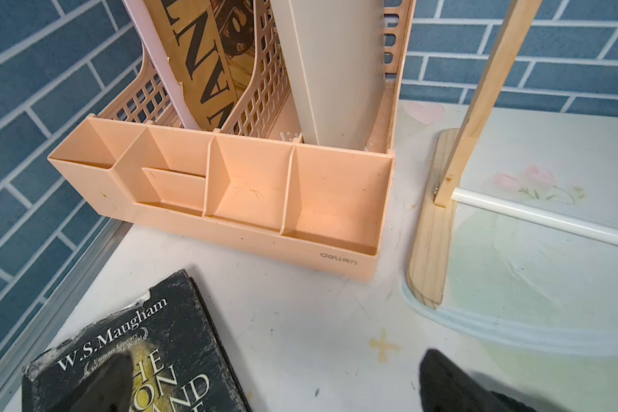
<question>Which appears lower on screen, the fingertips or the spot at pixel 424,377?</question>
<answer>The spot at pixel 424,377.</answer>
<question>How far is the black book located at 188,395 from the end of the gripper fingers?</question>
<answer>180 mm.</answer>
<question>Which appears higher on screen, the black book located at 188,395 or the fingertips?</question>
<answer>The fingertips.</answer>
